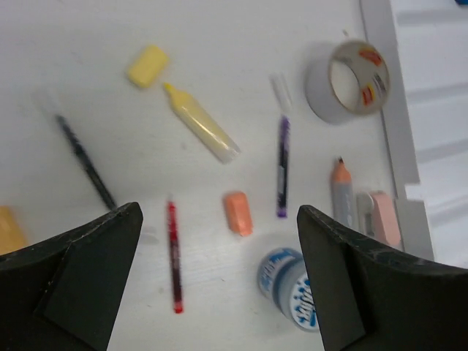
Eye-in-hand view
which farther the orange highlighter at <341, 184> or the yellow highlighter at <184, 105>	the orange highlighter
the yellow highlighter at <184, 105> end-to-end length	10.5 centimeters
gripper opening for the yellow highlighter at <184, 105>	2.4 centimeters
